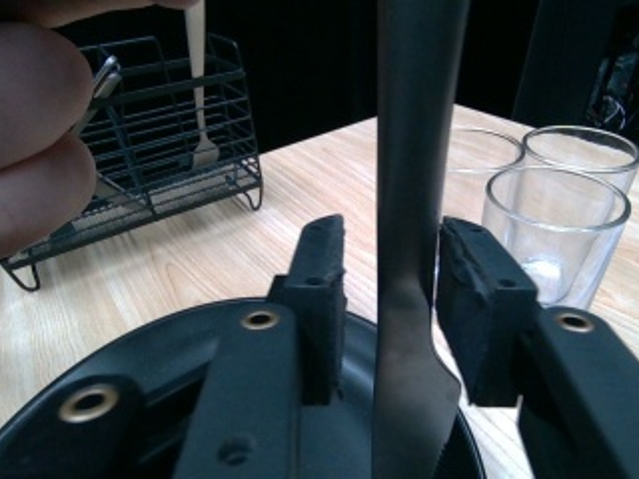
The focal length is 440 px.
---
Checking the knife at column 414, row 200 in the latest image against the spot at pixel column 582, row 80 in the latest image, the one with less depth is the knife at column 414, row 200 in the latest image.
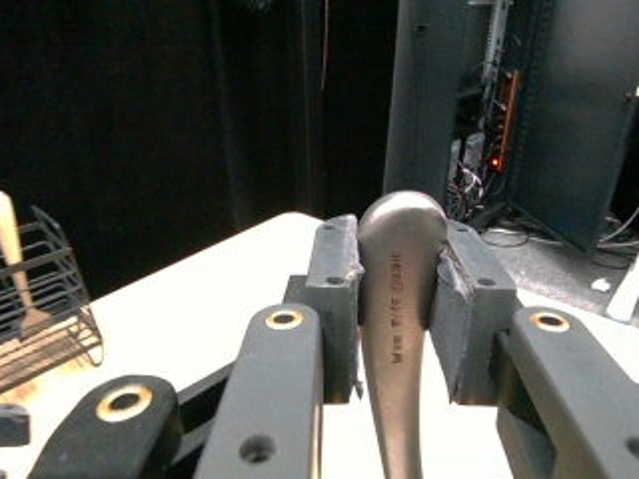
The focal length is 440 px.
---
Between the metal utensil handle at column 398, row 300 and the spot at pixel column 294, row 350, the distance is 37 millimetres.
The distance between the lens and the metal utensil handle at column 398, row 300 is 94 millimetres.
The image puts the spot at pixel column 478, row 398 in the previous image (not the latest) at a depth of 79 millimetres.
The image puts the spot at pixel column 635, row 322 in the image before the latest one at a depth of 262 millimetres.
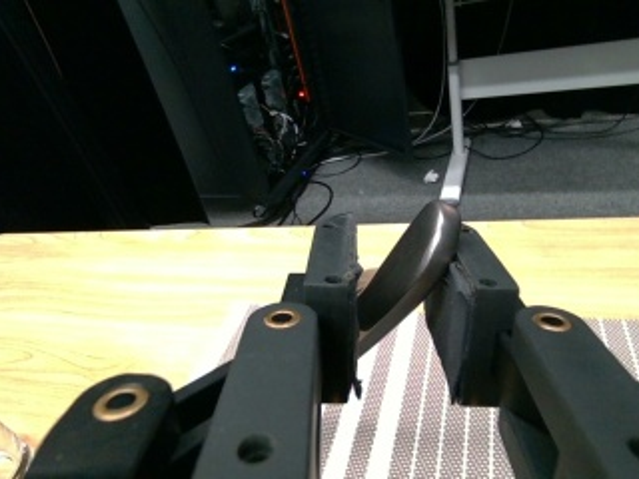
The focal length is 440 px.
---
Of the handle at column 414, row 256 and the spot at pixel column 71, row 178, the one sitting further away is the spot at pixel column 71, row 178.
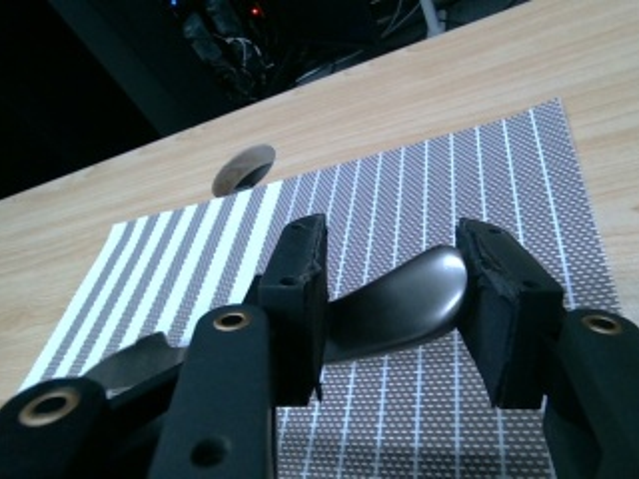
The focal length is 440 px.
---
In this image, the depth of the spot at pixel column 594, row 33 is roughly 209 millimetres.
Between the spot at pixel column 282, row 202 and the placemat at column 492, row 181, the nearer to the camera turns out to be the placemat at column 492, row 181.
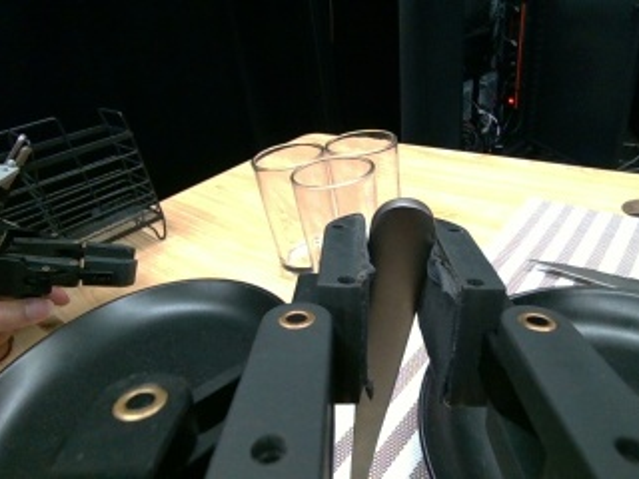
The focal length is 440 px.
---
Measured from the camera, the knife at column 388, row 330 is 115 millimetres away.
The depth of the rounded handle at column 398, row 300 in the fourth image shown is 95 millimetres.
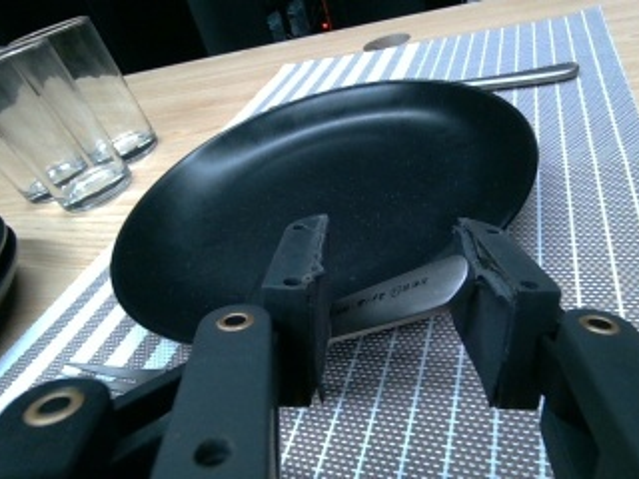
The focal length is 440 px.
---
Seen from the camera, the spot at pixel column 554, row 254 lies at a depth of 166 millimetres.
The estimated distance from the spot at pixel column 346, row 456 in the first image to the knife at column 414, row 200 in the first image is 161 millimetres.
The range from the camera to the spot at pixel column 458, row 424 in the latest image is 130 millimetres.
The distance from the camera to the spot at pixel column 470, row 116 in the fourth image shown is 215 millimetres.
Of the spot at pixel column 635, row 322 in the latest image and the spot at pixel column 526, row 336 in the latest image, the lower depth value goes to the spot at pixel column 526, row 336 in the latest image.
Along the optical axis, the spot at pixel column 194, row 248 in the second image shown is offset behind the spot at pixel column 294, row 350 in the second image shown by 1354 millimetres.
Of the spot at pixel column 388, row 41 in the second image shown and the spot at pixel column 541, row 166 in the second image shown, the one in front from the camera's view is the spot at pixel column 388, row 41 in the second image shown.
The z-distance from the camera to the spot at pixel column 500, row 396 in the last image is 77 millimetres.
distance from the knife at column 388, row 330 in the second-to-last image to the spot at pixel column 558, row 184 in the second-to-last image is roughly 449 millimetres
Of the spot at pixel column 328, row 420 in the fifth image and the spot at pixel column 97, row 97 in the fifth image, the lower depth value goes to the spot at pixel column 328, row 420 in the fifth image.
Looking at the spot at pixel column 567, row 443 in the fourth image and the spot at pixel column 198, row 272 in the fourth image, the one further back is the spot at pixel column 198, row 272 in the fourth image.
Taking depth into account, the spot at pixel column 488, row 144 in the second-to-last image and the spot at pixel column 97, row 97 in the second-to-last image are 1461 millimetres apart.
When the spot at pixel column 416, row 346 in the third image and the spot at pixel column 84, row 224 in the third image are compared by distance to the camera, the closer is the spot at pixel column 416, row 346 in the third image.
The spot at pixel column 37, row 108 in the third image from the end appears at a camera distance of 1316 millimetres.
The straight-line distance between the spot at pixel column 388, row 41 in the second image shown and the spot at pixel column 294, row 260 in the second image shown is 971 millimetres.
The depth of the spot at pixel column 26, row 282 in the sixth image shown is 286 millimetres.
